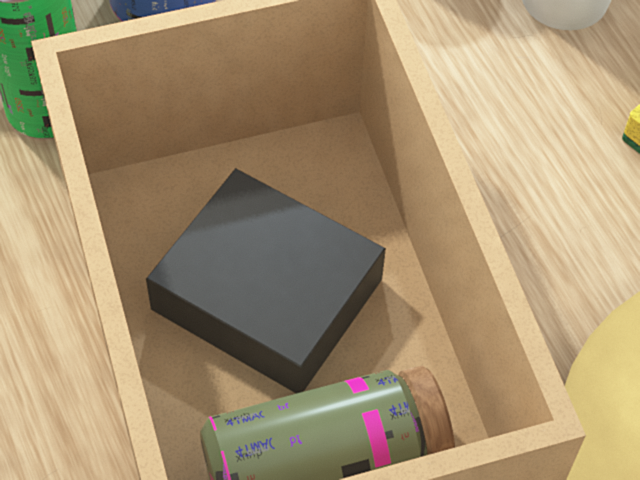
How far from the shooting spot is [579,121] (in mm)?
887

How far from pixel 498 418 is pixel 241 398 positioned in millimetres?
143

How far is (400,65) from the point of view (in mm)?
760

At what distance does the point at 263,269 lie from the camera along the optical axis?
778 millimetres

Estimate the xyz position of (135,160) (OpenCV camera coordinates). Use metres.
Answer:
(-0.113, -0.049, 0.856)

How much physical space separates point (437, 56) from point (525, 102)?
6.6 cm

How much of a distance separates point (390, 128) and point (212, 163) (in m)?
0.118

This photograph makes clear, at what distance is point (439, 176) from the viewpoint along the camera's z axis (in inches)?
29.01

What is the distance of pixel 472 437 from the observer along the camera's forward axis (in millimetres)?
767

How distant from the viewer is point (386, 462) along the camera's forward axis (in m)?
0.706

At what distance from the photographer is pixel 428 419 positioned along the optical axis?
2.333ft

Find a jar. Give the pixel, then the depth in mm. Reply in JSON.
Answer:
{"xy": [331, 430], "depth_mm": 702}

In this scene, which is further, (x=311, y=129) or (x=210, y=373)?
(x=311, y=129)

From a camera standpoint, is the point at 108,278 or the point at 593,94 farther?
the point at 593,94

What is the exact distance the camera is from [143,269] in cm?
81.9

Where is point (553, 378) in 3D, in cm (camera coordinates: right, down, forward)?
(11.0, 6.5, 65.7)

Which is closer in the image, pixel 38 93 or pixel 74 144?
pixel 74 144

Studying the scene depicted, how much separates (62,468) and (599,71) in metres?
0.425
